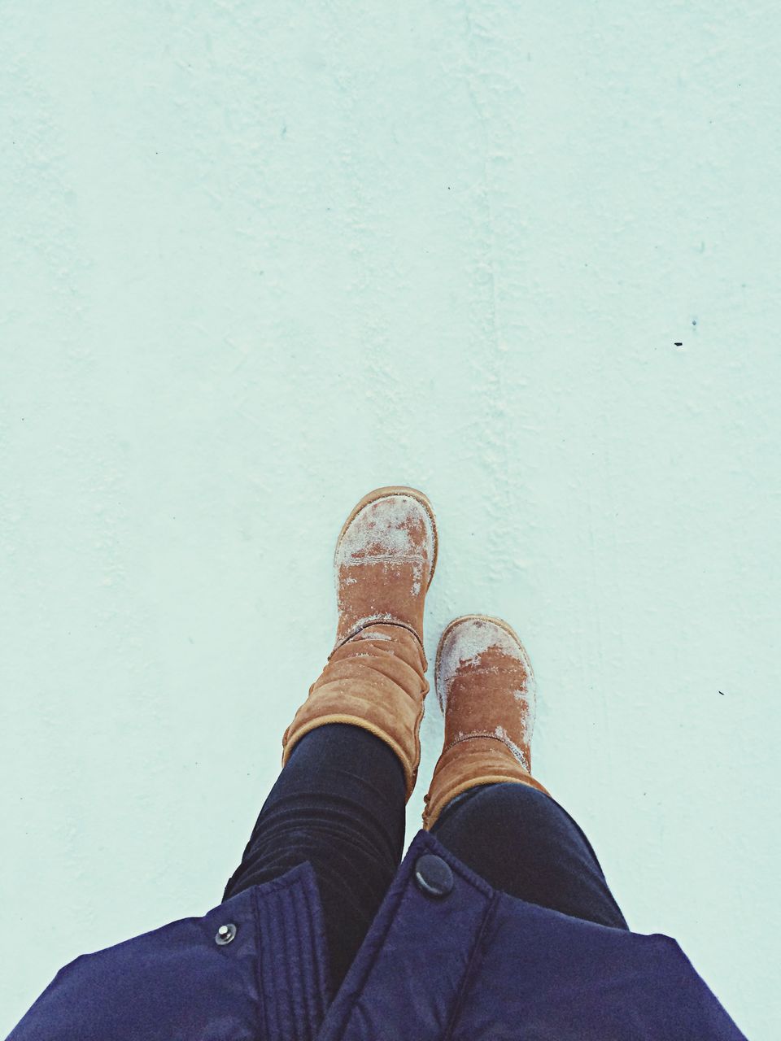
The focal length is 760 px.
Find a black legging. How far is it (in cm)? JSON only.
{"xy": [370, 839], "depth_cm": 73.6}
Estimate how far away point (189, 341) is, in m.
0.978
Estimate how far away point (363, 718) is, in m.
0.838
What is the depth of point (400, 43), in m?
0.903
